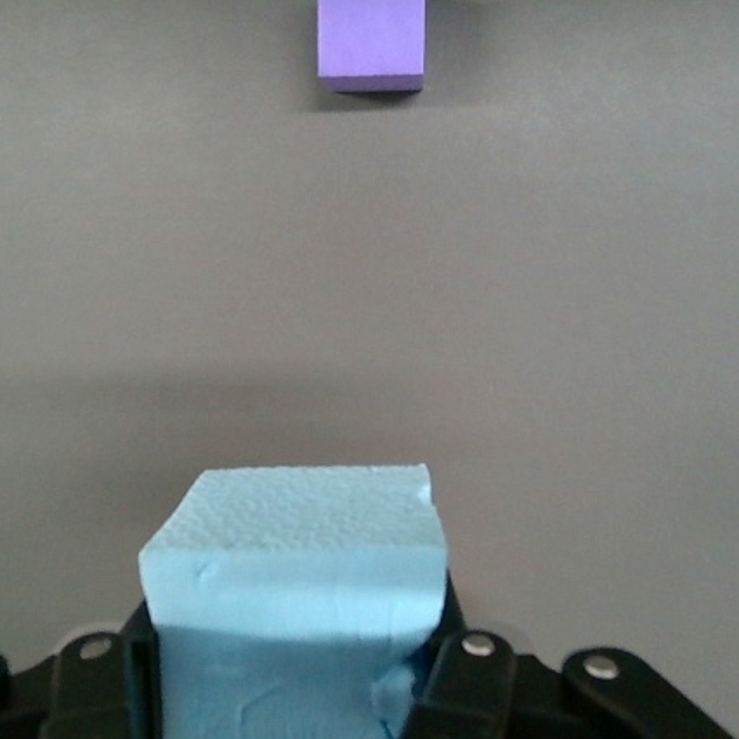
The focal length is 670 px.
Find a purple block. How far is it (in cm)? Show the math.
Pixel: (370, 0)
Opposite edges: (318, 26), (424, 26)
Size in the image = 424 − 318 = 106 px
Physical size ≈ 6.0 cm
Distance = focal length × physical size ÷ size in the image = 670 × 6.0 ÷ 106 = 37.9 cm
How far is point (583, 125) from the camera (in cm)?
43.3
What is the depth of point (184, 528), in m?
0.155
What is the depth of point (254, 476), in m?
0.183
